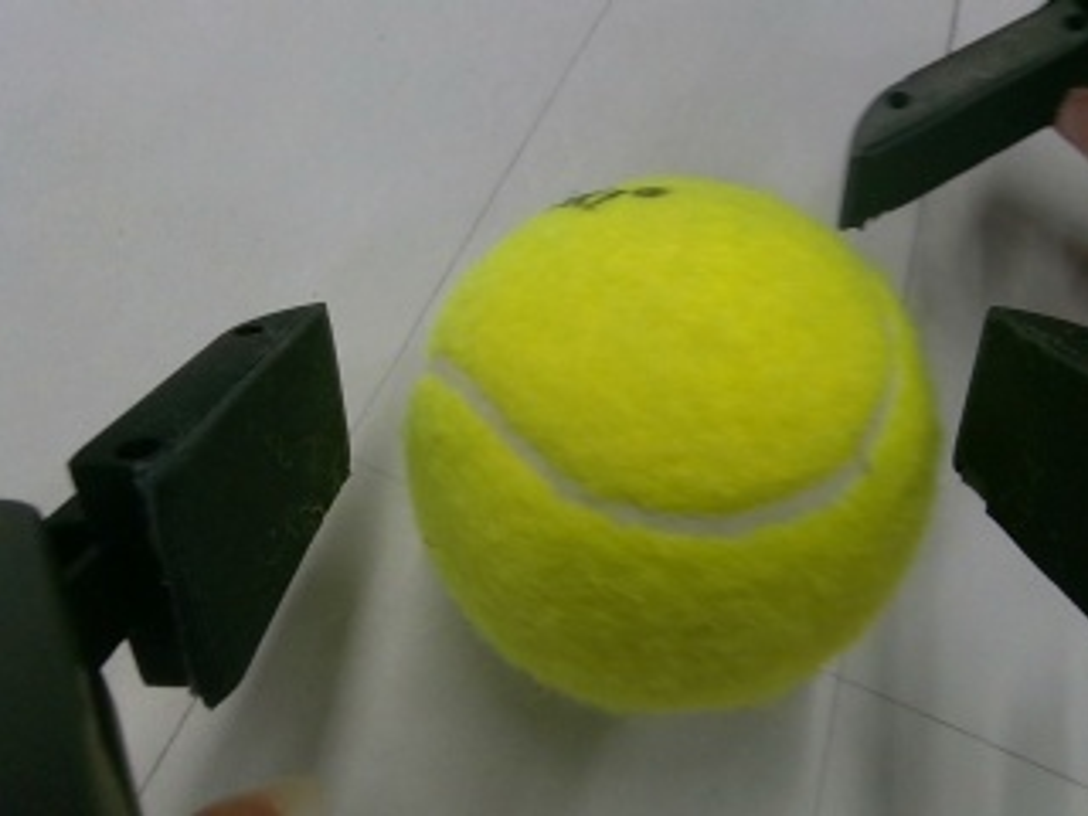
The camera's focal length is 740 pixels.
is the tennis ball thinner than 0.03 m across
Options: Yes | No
No
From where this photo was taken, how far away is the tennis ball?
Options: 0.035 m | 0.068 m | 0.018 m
0.068 m
